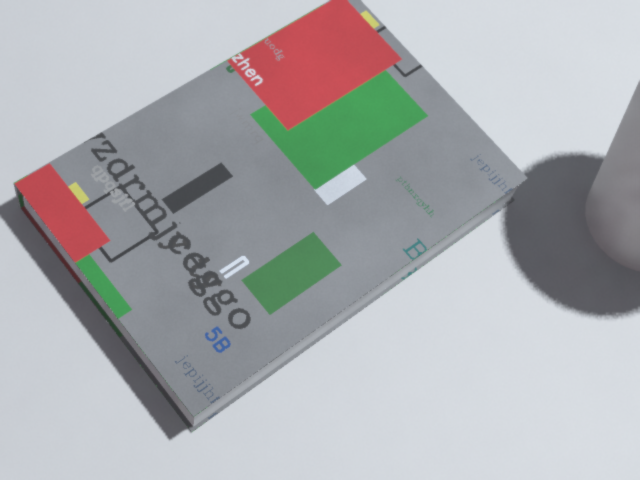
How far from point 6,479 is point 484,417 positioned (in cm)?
21.2

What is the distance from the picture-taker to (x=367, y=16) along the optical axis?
581mm

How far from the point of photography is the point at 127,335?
19.88 inches

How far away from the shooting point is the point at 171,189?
1.714 feet

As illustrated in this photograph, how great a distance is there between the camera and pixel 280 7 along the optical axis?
60.5cm

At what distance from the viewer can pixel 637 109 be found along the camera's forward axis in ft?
1.591

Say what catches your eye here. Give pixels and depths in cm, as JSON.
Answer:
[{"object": "book", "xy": [267, 203], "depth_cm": 52.6}]

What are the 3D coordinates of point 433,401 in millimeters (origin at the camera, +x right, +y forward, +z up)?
(52, 519, -74)

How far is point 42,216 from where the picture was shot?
0.508 metres

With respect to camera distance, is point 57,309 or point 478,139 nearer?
point 57,309

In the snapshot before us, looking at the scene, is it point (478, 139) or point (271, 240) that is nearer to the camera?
point (271, 240)

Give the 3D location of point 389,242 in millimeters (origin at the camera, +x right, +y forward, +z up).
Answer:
(32, 525, -1)

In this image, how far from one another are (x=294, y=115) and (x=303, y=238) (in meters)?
0.066

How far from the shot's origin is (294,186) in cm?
53.2

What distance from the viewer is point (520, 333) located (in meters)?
0.540

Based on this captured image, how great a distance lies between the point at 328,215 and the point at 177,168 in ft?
0.241

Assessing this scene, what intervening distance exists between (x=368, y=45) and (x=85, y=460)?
246 mm

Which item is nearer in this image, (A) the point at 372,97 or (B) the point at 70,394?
(B) the point at 70,394
